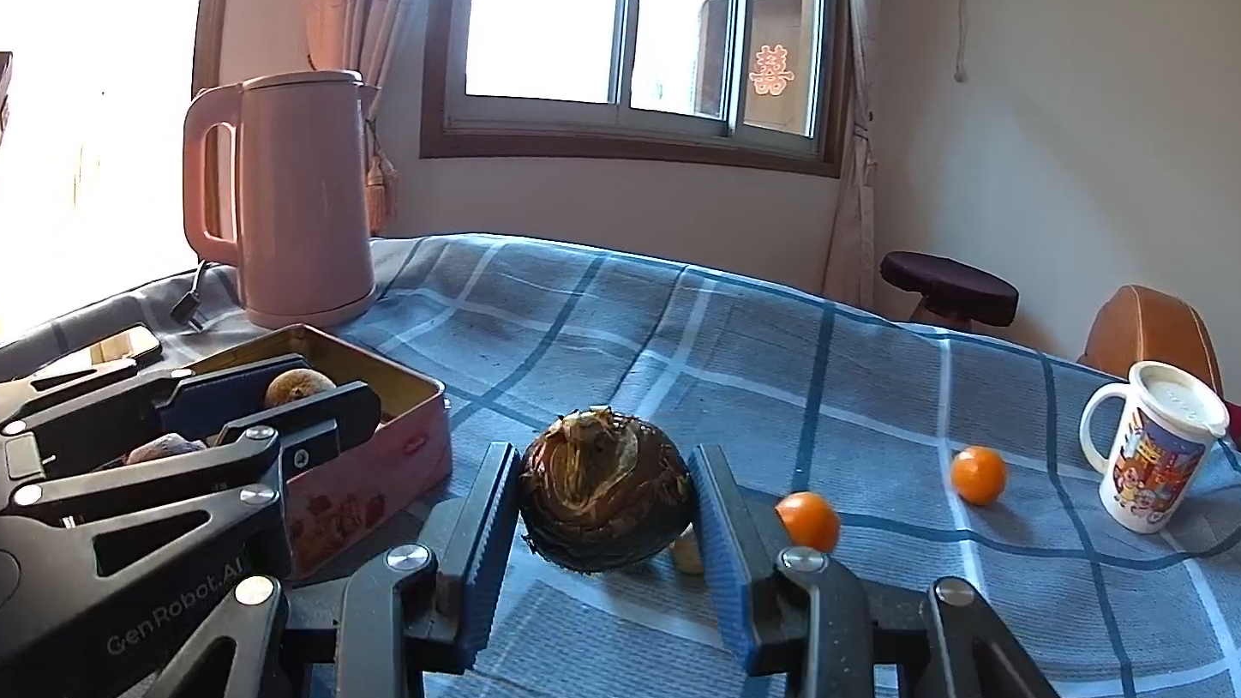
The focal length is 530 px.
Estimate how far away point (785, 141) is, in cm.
196.5
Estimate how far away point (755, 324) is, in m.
0.396
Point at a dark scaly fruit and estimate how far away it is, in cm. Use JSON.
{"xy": [605, 498], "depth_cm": 10.1}
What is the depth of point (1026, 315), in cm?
175.1
